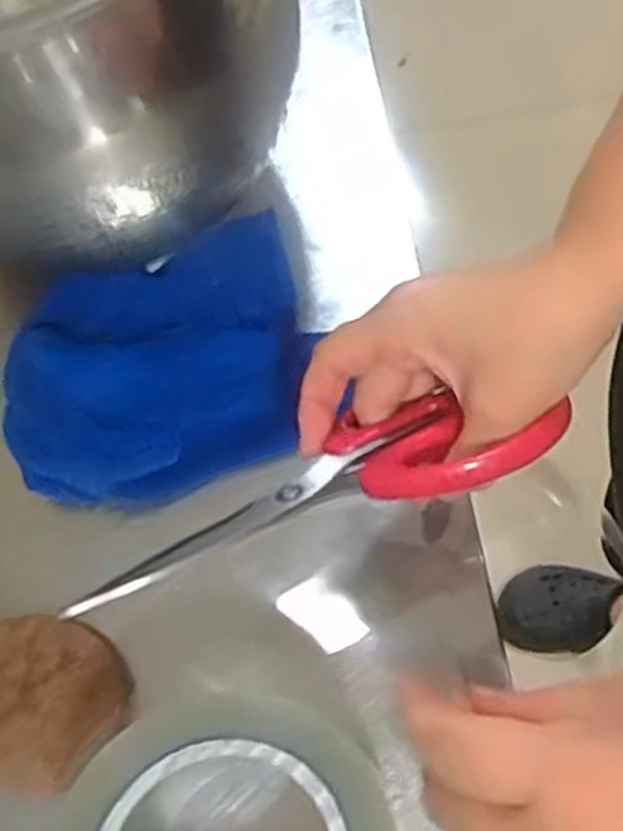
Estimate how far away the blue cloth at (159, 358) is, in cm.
44.4
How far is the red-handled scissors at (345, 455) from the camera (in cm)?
34.1
